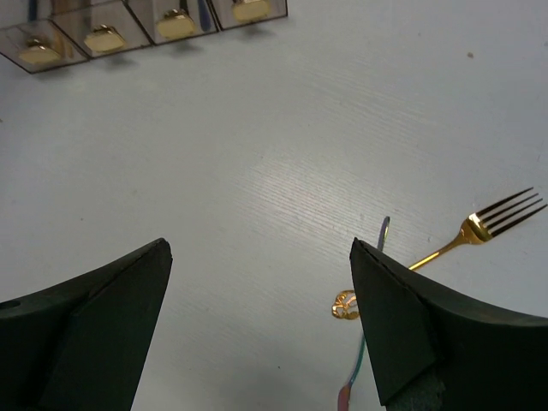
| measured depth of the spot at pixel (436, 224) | 31.1cm |
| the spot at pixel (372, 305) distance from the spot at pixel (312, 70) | 30.2cm |
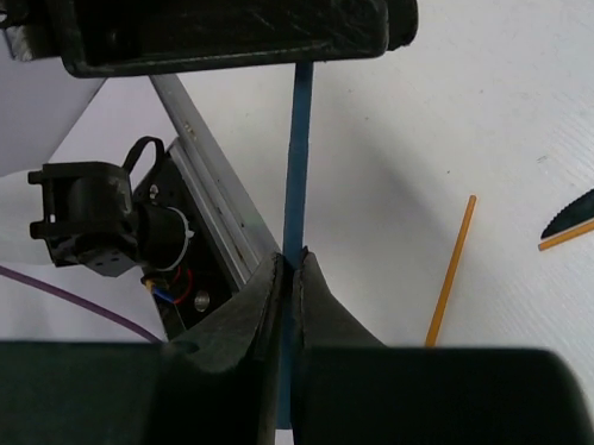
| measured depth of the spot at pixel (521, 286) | 30.0cm |
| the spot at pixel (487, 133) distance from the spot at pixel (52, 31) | 29.0cm |
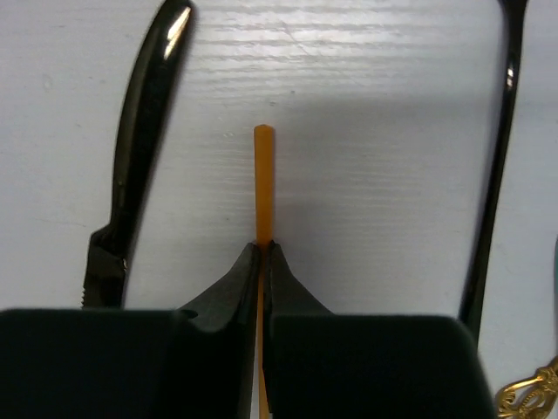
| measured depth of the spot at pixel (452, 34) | 11.7cm |
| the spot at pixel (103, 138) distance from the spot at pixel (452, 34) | 13.8cm |
